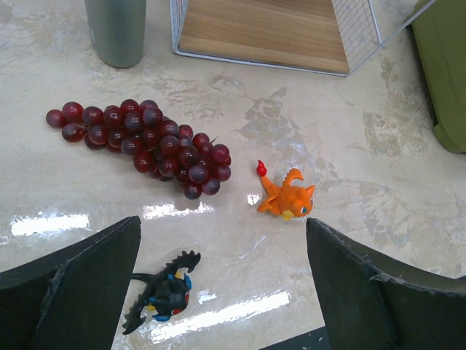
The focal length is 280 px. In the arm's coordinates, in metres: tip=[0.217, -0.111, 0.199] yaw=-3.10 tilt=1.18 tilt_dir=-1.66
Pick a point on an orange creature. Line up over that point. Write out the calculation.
Orange creature: at (288, 200)
Going straight down, the gripper lands at: (174, 249)
Error right in the image ≈ 0.121 m
Error up in the image ≈ 0.055 m
Image right, in the arm's axes = (cos(yaw), sin(yaw)) = (cos(-3.10), sin(-3.10)) = (-0.999, -0.042)
Image up, in the arm's axes = (-sin(yaw), cos(yaw)) = (0.042, -0.999)
Move = error right × image right + error up × image up = 0.121 × (-0.999, -0.042) + 0.055 × (0.042, -0.999) = (-0.119, -0.060) m
Target = tip + move = (0.217, -0.111) + (-0.119, -0.060) = (0.098, -0.171) m
Distance to move = √((-0.119)² + (-0.060)²) = 0.133 m
Lined up to begin with (within 0.02 m)? 0.133 ≥ 0.02, so no
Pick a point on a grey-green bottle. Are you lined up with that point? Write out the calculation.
Grey-green bottle: at (117, 21)
Going straight down, the gripper lands at: (174, 249)
Error right in the image ≈ -0.084 m
Error up in the image ≈ 0.216 m
Image right, in the arm's axes = (cos(yaw), sin(yaw)) = (cos(-3.10), sin(-3.10)) = (-0.999, -0.042)
Image up, in the arm's axes = (-sin(yaw), cos(yaw)) = (0.042, -0.999)
Move = error right × image right + error up × image up = -0.084 × (-0.999, -0.042) + 0.216 × (0.042, -0.999) = (0.093, -0.212) m
Target = tip + move = (0.217, -0.111) + (0.093, -0.212) = (0.310, -0.323) m
Distance to move = √(0.093² + (-0.212)²) = 0.232 m
Lined up (within 0.02 m)? 0.232 ≥ 0.02, so no
